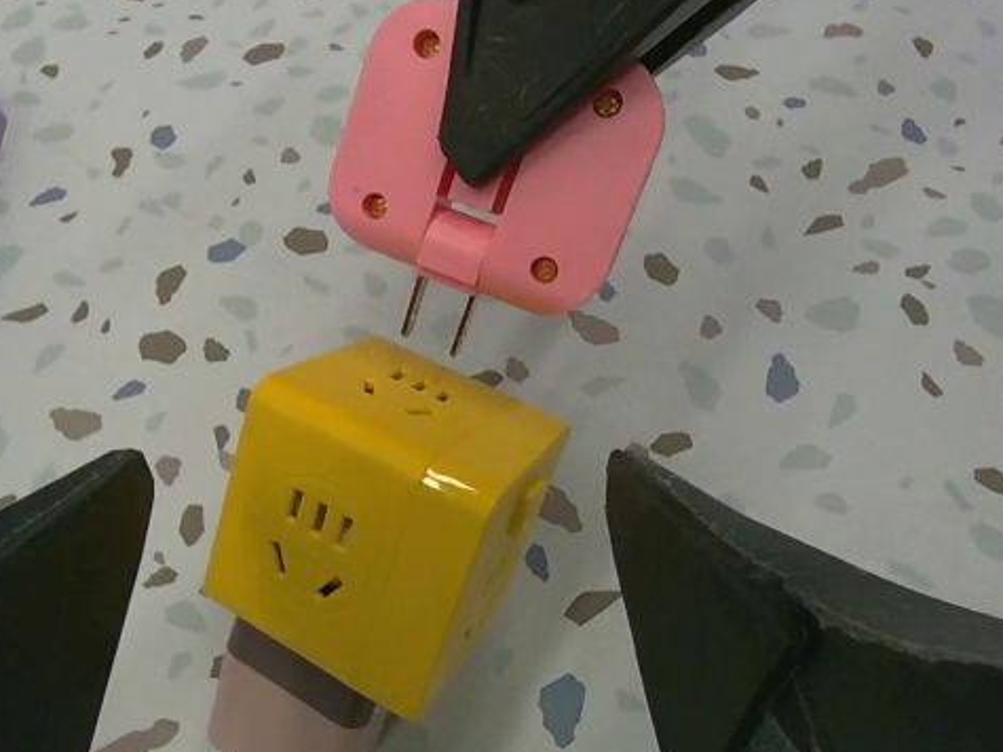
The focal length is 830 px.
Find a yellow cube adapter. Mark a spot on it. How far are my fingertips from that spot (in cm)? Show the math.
Where the fingertips would meet: pixel (375, 470), depth ≈ 14.8 cm
Yellow cube adapter: pixel (391, 476), depth ≈ 16.5 cm
Forward = object depth − fingertip depth = 16.5 − 14.8 = 1.7 cm
Right of the fingertips ≈ 0.2 cm
Down from the fingertips ≈ 0.4 cm
Total distance = √(forward² + right² + down²) = √(1.7² + 0.2² + 0.4²) = 1.8 cm
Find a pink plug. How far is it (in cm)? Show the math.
Position in the image: (531, 241)
Edges: (342, 138), (623, 237)
Size in the image = √((623 − 342)² + (237 − 138)²) = 298 px
True size ≈ 6.4 cm
Depth = focal length × true size ÷ size in the image = 830 × 6.4 ÷ 298 = 17.8 cm
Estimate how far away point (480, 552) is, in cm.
16.2
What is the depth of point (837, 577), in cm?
8.8
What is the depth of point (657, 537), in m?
0.118
